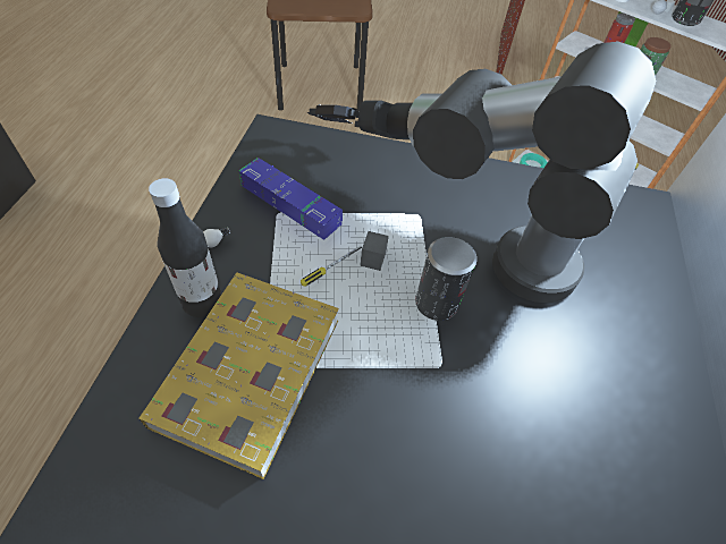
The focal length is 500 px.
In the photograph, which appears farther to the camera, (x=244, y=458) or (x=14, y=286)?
(x=14, y=286)

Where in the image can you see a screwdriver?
(323, 270)

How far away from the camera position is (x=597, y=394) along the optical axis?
0.693 meters

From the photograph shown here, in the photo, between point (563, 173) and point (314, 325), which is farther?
point (314, 325)

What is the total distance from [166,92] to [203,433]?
2254 millimetres

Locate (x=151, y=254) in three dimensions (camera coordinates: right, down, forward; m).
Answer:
(-0.780, -0.065, 1.804)

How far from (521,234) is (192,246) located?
514mm

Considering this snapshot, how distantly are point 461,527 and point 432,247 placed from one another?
343mm

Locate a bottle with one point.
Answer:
[184,252]

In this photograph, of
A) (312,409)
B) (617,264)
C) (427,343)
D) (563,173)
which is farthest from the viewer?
(617,264)

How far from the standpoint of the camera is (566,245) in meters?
0.711

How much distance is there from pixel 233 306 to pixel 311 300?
11.1cm

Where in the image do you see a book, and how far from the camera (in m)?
(243, 374), 0.637 m

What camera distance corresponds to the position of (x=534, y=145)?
24.86 inches

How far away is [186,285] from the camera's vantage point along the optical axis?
65.9cm

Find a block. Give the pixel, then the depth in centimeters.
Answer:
(373, 251), 76.6 centimeters

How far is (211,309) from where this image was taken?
694 millimetres

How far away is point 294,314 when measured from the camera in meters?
0.697

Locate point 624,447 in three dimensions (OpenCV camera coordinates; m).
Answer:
(0.336, 0.225, 0.651)

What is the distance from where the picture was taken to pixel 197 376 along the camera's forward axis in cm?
63.1

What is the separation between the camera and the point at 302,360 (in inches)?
25.77
